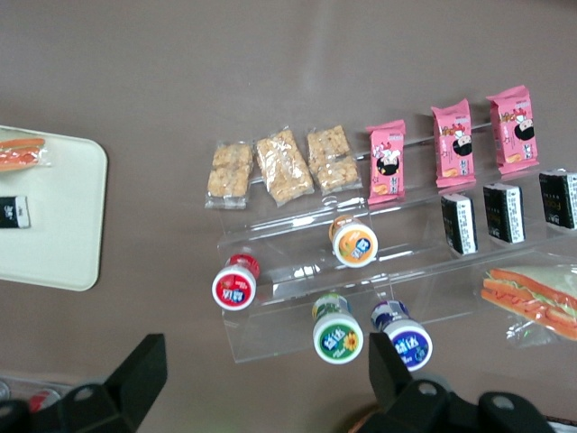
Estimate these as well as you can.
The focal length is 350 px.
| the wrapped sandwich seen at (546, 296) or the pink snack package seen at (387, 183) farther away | pink snack package |
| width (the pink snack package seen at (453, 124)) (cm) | 5.1 |
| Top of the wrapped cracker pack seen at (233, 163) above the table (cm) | 6.0 |
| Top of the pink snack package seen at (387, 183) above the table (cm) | 6.7 |
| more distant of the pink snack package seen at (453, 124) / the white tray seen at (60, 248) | white tray |
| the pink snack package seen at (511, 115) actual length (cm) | 12.2 |
